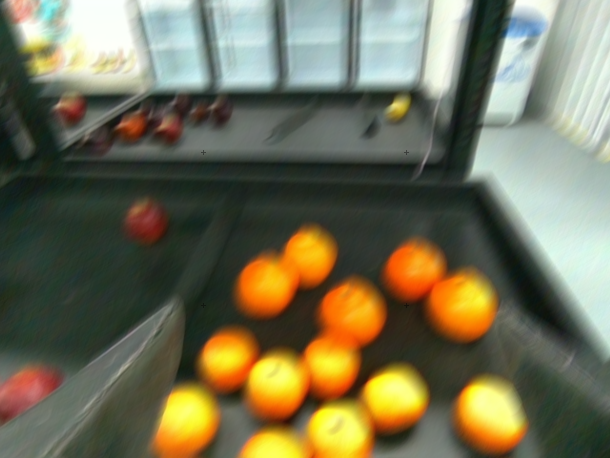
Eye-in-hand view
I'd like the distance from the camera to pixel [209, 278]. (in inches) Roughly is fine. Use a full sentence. As far as I can tell, pixel [209, 278] is 28 inches from the camera.
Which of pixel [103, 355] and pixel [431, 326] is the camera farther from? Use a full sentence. Between pixel [103, 355] and pixel [431, 326], the one lying at greater depth is pixel [431, 326].
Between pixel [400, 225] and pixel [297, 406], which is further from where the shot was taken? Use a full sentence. Of pixel [297, 406] and pixel [400, 225], the more remote from the camera is pixel [400, 225].
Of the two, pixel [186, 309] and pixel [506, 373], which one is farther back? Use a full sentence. Comparing pixel [506, 373] and pixel [186, 309], the more distant object is pixel [186, 309].
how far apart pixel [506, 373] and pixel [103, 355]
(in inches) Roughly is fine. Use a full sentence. distance from pixel [506, 373] to pixel [103, 355] is roughly 4 inches
